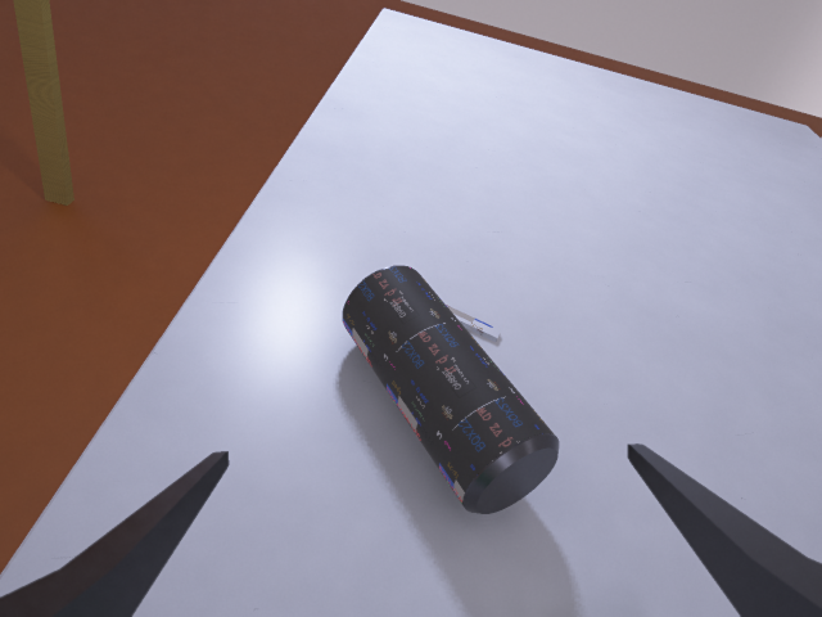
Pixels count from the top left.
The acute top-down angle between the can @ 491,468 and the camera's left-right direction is 60 degrees.
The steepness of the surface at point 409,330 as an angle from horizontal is 34 degrees.
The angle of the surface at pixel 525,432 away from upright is 89 degrees.
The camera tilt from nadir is 52 degrees.
